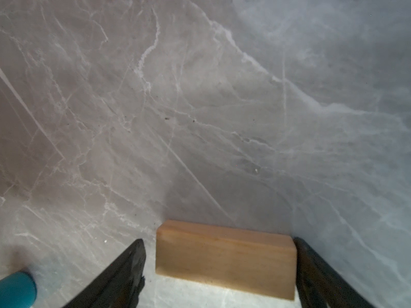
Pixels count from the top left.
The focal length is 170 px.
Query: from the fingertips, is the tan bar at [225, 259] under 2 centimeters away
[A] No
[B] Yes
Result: B
